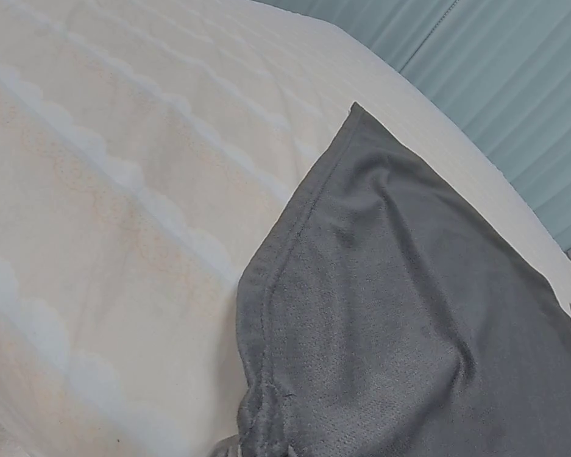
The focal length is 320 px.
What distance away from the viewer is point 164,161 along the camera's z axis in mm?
165

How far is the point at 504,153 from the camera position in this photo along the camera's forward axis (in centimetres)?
143.9

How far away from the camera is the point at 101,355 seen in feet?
0.309

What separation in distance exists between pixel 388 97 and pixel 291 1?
127.3 centimetres

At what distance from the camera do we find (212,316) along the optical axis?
126 millimetres

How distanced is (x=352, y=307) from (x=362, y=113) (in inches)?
11.73

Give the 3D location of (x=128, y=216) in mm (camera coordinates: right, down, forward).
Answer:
(-70, -7, 132)

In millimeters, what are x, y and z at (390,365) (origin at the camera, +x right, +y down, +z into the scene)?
(57, 70, 154)

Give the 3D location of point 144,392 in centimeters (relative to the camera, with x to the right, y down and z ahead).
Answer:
(-4.9, 5.7, 9.4)

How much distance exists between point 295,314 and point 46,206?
12.3 centimetres

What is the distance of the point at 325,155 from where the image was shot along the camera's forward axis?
26.7 cm

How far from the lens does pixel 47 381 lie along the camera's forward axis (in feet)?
0.274

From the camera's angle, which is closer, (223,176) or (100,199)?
(100,199)

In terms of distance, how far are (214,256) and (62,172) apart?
83mm

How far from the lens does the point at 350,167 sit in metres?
0.268

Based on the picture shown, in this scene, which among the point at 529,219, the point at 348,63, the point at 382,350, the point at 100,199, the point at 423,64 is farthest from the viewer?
the point at 423,64

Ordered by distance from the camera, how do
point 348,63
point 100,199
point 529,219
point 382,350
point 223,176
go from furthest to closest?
point 529,219 → point 348,63 → point 223,176 → point 382,350 → point 100,199

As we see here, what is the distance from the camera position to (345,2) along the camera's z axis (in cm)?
143.1

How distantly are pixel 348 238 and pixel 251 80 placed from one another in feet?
0.632

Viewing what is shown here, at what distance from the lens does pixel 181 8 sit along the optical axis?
1.239ft

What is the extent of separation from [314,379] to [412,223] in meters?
0.170

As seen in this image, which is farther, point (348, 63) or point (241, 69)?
point (348, 63)
